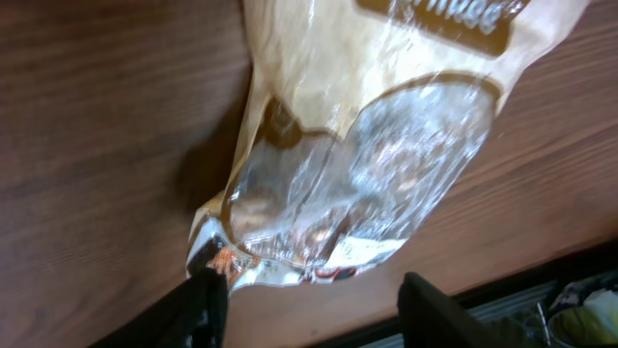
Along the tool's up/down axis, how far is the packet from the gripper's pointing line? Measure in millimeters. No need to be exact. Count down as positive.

-53

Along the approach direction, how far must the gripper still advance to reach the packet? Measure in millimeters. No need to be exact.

54

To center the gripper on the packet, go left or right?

right

